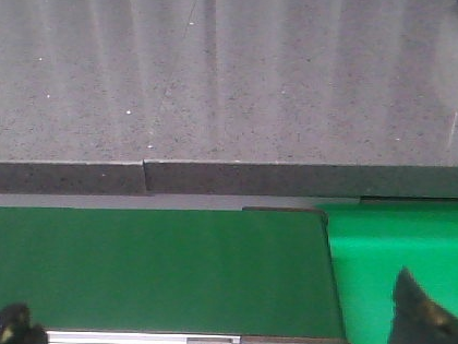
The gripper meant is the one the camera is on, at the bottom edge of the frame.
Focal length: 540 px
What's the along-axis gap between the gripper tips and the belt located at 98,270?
It's 302 millimetres.
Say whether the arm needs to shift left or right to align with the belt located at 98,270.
From what I can see, left.
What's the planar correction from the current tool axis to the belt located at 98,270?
Go 94 millimetres left and 151 millimetres down.
